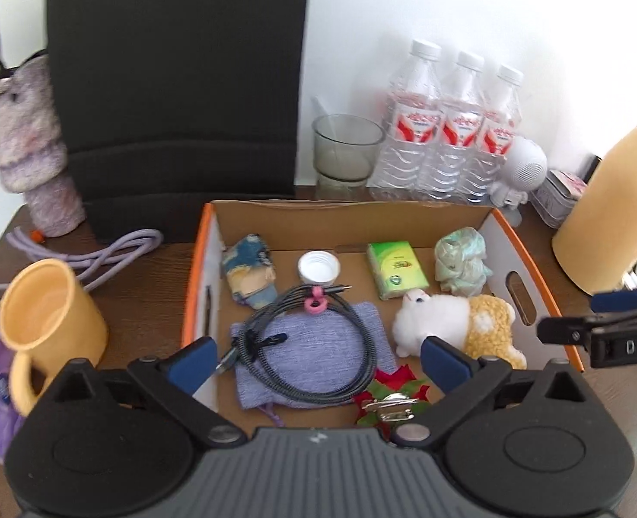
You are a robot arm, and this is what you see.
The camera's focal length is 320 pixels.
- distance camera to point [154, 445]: 50 millimetres.
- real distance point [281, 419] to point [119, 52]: 346 millimetres.
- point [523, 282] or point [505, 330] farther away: Point [523, 282].
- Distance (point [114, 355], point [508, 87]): 543 millimetres.
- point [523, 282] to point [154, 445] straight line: 367 millimetres.
